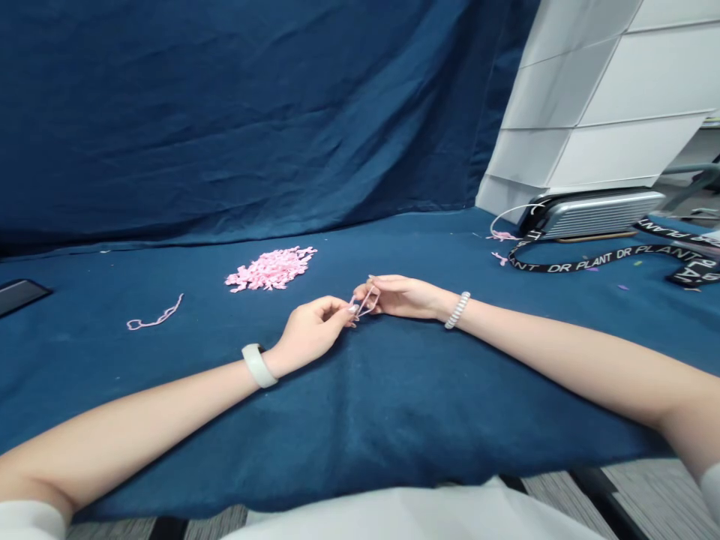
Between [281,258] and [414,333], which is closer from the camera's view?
[414,333]

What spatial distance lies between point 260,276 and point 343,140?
0.44 m

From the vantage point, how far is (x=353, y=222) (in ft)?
2.21

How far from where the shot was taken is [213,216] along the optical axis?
0.64 meters

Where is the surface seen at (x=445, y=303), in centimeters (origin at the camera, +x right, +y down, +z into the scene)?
(10.5, 5.6, 30.1)

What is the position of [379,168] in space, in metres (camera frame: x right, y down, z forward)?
(0.044, -0.323, 0.569)

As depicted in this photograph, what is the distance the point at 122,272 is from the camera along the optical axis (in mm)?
499

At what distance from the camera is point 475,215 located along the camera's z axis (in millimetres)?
700

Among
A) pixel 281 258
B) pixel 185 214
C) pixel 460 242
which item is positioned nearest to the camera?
pixel 281 258

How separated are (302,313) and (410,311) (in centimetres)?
14.7

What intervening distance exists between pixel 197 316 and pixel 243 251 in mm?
253

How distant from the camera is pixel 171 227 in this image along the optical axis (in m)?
0.67

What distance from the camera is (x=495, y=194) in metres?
0.66

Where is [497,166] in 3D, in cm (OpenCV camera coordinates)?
(34.3, -34.5, 61.4)

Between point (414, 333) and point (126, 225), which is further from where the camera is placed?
point (126, 225)

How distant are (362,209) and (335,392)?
55.7 centimetres

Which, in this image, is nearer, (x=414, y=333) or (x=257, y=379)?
(x=257, y=379)

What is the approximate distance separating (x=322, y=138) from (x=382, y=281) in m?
0.48

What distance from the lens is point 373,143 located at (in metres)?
0.54

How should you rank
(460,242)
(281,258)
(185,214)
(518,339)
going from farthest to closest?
1. (185,214)
2. (460,242)
3. (281,258)
4. (518,339)

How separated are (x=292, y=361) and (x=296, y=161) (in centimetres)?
57.0

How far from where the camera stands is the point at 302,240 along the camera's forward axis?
0.61 m

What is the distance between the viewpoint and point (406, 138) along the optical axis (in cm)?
53.7
